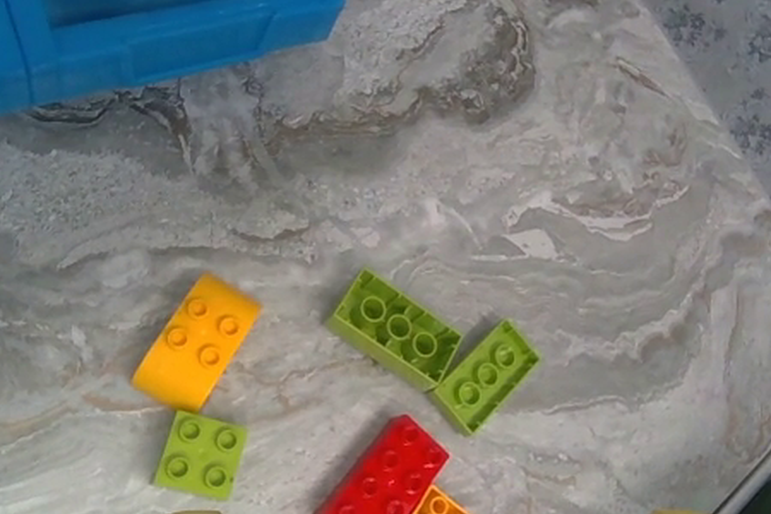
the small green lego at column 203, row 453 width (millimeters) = 31
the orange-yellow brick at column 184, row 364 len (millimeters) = 59
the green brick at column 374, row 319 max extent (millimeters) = 62
